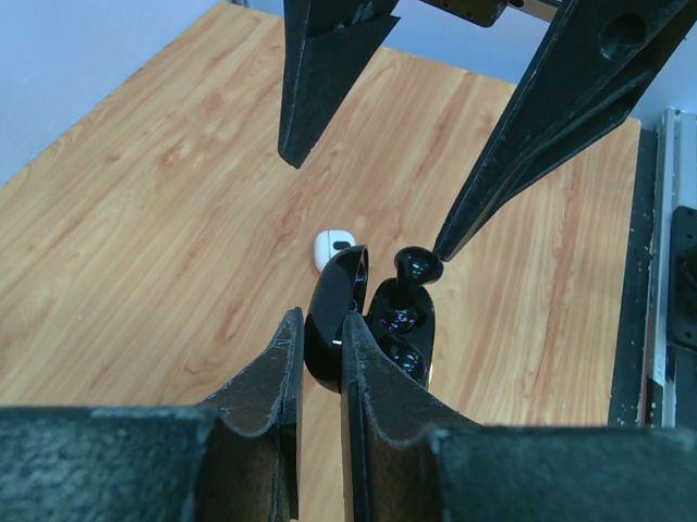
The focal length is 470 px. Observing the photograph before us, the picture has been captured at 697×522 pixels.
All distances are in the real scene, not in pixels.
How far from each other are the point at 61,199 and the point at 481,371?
50.8 cm

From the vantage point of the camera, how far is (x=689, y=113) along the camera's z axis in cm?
71.4

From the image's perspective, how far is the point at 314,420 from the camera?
1.376 feet

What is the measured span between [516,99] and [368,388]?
0.08 m

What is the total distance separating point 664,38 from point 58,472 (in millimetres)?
151

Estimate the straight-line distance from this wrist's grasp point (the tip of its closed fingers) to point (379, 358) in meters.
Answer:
0.05

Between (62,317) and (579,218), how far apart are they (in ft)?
1.94

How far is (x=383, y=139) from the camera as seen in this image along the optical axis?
0.64 metres

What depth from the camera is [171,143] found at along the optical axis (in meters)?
0.61

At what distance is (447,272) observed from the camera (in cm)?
52.1

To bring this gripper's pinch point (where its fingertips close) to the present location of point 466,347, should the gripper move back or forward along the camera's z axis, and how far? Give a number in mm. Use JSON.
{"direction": "forward", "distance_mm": 322}

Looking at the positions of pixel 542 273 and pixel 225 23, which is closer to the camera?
pixel 542 273

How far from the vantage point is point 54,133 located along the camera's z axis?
0.59m

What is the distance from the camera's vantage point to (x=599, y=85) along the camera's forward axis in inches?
4.36

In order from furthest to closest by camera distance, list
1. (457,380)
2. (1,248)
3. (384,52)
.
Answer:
1. (384,52)
2. (1,248)
3. (457,380)

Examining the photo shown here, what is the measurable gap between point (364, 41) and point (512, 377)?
0.38 meters

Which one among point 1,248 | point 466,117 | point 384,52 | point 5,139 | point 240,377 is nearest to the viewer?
point 240,377

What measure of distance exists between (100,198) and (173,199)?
0.283 ft

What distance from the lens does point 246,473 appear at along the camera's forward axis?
0.158ft

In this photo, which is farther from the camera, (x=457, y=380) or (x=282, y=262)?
(x=282, y=262)

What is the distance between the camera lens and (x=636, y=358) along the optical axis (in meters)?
0.48

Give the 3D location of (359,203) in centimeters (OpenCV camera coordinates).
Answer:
(1.3, -6.9, 56.9)

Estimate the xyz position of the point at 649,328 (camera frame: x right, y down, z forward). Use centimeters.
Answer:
(31.6, 7.1, 50.2)

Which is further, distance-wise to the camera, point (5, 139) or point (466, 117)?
point (466, 117)

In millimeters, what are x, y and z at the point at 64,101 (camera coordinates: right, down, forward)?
(-365, -205, 587)

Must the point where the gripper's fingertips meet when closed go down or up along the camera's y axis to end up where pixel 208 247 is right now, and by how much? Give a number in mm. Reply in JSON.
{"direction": "up", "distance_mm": 34}

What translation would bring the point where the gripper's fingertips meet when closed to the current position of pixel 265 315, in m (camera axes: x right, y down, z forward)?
(-0.077, 0.037, 0.326)
